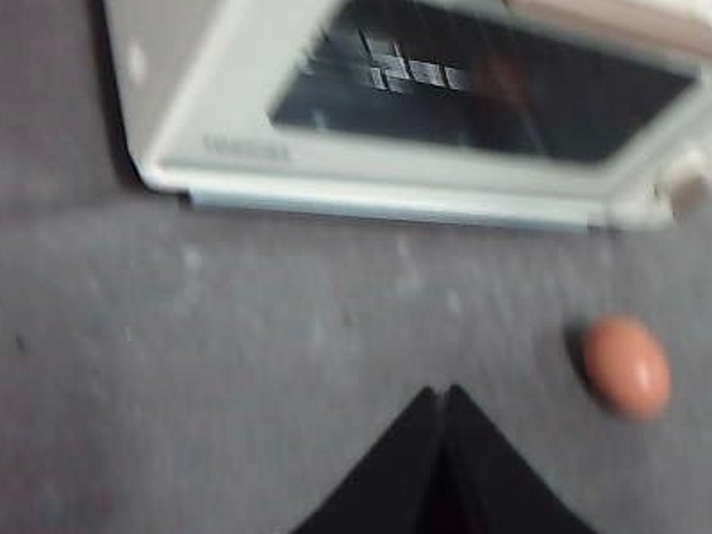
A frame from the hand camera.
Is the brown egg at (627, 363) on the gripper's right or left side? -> right
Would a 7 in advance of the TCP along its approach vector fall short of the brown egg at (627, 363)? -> Yes
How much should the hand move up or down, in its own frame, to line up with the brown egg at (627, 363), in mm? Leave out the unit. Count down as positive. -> 171
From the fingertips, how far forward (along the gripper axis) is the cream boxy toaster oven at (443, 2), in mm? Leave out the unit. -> 226
